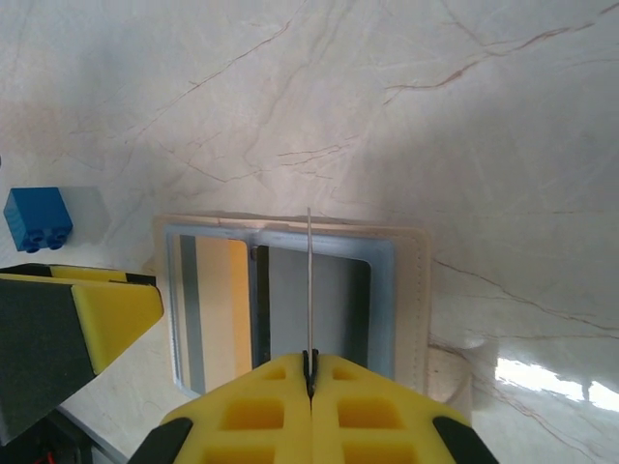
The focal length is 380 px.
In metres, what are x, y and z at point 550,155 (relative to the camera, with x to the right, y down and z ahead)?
(0.068, -0.022, 0.104)

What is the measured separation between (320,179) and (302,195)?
0.037ft

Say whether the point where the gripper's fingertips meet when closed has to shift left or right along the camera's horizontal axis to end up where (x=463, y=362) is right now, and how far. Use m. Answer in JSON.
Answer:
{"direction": "right", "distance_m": 0.051}

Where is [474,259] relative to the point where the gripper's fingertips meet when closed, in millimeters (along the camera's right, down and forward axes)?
(52, -27, 27)

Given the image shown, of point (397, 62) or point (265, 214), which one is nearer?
point (397, 62)

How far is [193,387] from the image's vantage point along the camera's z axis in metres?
0.211

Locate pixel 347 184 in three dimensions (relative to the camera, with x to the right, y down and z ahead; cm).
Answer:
(1.6, -1.9, 14.4)

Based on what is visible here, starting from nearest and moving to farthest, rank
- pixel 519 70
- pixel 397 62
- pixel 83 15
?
1. pixel 519 70
2. pixel 397 62
3. pixel 83 15

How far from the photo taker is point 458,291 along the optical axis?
0.124 meters

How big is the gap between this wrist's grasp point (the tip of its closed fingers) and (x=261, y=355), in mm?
85

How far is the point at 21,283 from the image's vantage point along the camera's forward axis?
13.6 centimetres

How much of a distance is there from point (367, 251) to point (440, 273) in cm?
2.7

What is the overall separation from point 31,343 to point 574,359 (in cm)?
17.7

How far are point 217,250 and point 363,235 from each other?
0.079m

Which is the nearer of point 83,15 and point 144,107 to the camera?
point 144,107

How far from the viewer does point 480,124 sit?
0.114 meters

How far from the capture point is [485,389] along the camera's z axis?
12.2cm

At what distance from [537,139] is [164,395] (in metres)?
0.248

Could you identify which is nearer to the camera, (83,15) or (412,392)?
(412,392)

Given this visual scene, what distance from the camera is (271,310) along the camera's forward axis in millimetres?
167

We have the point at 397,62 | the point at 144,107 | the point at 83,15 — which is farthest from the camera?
the point at 83,15

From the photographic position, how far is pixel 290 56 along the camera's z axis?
0.501 feet

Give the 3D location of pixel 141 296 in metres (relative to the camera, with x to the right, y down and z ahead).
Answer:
(-0.071, 0.027, 0.165)

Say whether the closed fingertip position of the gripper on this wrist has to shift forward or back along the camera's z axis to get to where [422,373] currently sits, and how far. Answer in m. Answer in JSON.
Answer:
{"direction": "forward", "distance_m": 0.039}

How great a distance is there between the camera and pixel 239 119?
0.174 meters

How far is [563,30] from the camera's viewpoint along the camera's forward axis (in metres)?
0.099

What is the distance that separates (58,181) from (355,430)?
12.94 inches
